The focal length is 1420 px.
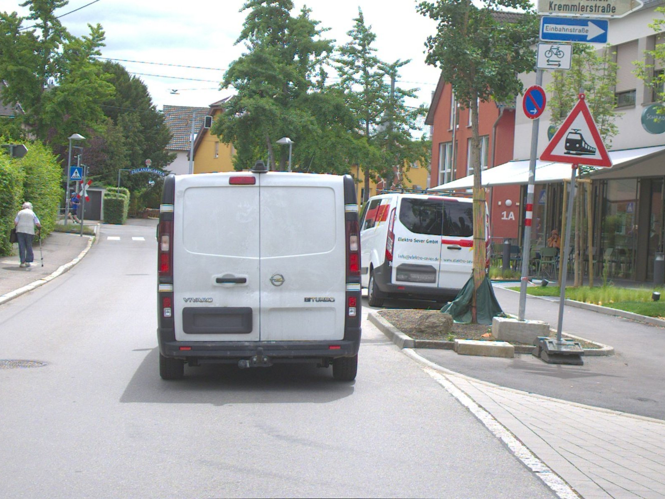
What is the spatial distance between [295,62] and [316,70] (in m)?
1.39

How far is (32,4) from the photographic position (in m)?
64.1

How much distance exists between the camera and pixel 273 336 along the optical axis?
12271 mm

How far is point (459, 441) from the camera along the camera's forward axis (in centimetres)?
1008

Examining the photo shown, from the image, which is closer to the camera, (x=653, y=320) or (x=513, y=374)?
(x=513, y=374)

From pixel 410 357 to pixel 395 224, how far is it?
8.10 metres

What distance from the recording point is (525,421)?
442 inches

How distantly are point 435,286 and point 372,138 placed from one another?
52.7 metres

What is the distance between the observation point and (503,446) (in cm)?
994

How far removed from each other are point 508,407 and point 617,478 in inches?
121

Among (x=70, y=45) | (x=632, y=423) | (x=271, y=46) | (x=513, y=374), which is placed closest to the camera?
(x=632, y=423)

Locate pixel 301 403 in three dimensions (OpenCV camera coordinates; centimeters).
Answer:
(-25, 128, 1188)

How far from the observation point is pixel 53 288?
27062mm

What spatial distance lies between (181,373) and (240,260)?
1270 mm

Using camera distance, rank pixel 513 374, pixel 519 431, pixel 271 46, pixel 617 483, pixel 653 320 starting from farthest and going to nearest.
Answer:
pixel 271 46
pixel 653 320
pixel 513 374
pixel 519 431
pixel 617 483

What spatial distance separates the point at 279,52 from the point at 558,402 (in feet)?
148

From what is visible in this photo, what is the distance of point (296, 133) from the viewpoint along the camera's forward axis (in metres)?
65.0

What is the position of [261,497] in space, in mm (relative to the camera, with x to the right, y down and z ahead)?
(-398, 1382, 7985)

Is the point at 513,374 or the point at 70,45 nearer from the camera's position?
the point at 513,374

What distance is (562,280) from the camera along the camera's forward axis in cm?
3566

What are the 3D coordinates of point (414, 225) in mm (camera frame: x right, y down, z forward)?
(1350, -402, 23523)

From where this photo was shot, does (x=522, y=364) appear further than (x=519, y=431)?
Yes

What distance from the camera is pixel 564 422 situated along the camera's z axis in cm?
1149
